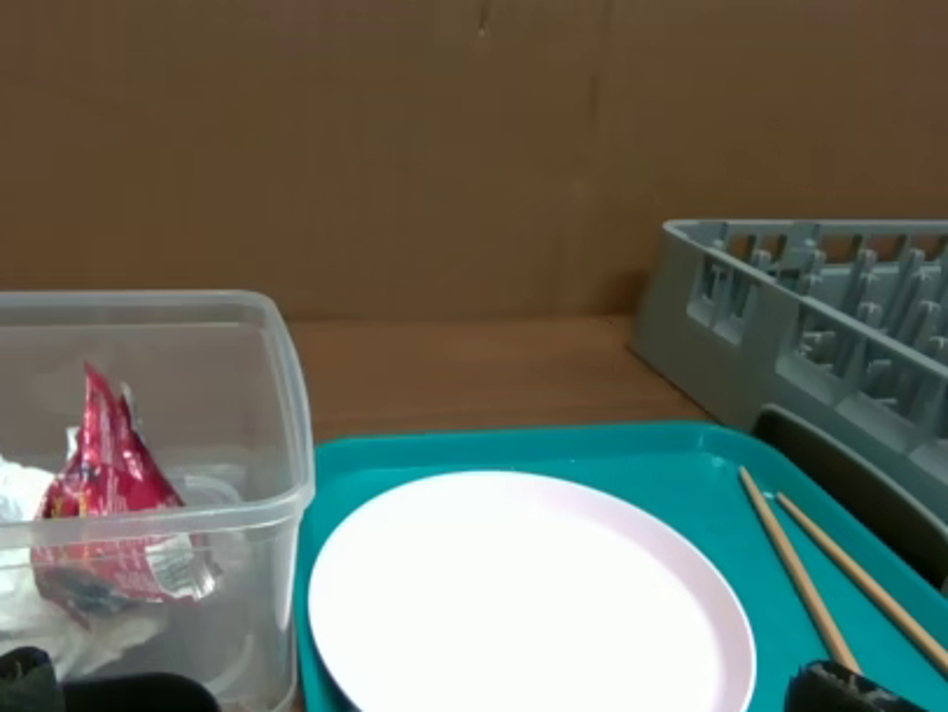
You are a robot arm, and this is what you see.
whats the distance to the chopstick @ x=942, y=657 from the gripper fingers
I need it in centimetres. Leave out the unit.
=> 34.2
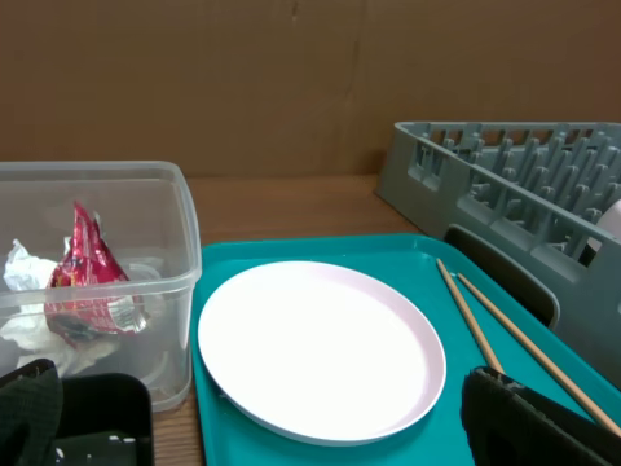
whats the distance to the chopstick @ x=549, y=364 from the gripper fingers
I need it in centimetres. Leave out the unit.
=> 34.1
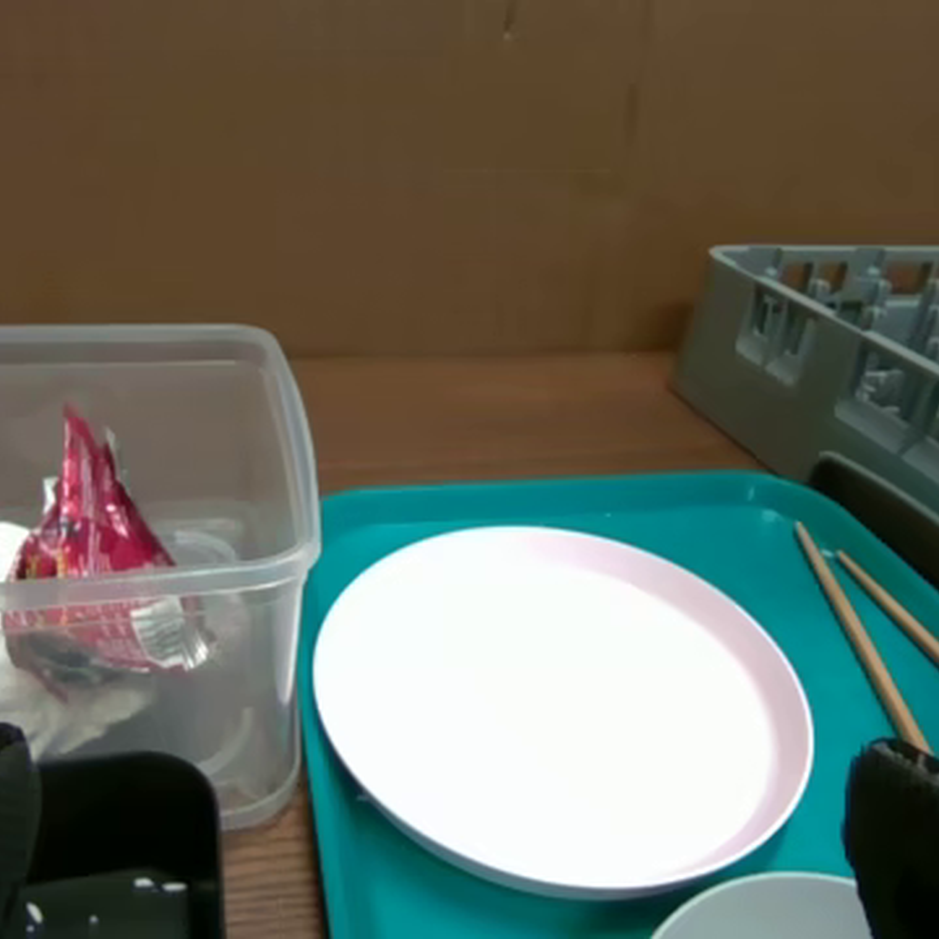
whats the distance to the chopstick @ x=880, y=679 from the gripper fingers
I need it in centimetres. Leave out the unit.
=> 32.5
